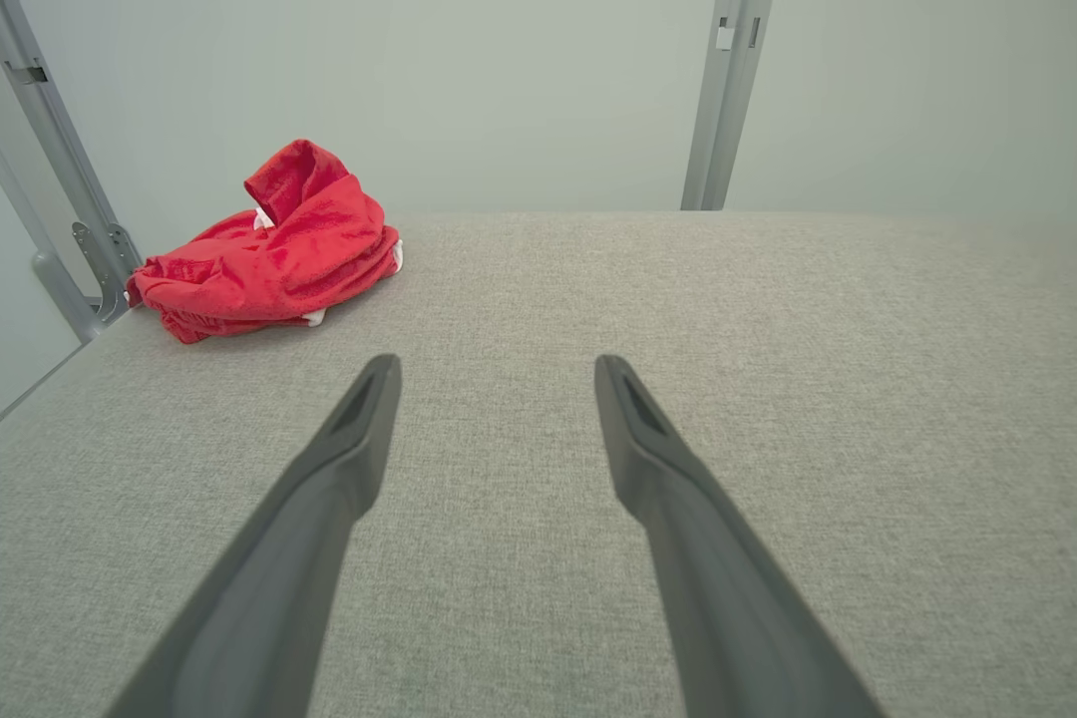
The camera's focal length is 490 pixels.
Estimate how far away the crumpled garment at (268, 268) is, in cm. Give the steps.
Real size ≈ 14.6 cm
Edge pixels: (180, 341), (363, 191)
Size in pixels = √((363 − 180)² + (341 − 191)²) = 237 px
Depth = focal length × real size ÷ size in pixels = 490 × 14.6 ÷ 237 = 30.2 cm
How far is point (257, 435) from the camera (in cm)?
23.2
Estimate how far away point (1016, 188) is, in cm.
66.8
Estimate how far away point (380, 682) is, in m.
0.154
